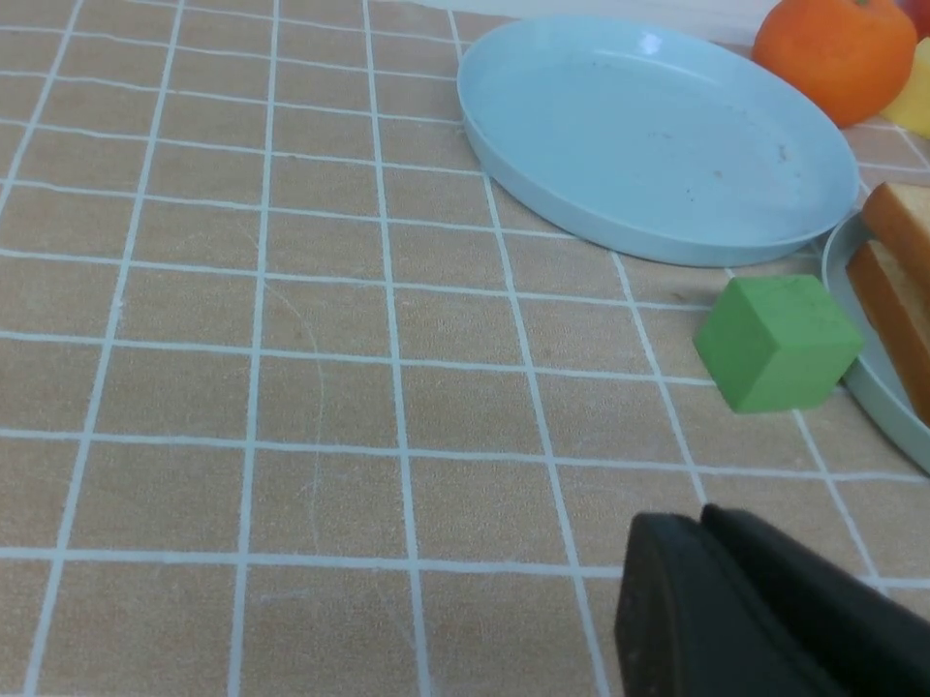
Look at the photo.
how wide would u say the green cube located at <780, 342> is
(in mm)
about 48 millimeters
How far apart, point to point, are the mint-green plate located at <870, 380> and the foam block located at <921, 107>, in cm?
about 24.4 centimeters
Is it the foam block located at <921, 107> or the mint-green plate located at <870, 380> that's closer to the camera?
the mint-green plate
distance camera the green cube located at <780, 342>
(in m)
about 0.285 meters
